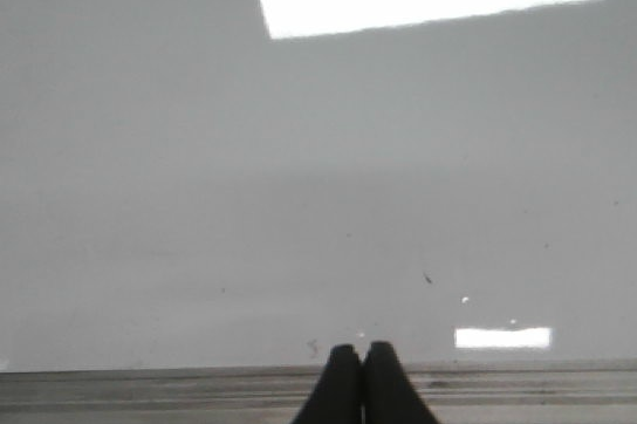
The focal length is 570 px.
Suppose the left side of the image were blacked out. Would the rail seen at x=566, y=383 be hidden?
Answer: no
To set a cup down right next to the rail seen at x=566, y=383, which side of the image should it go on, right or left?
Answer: right
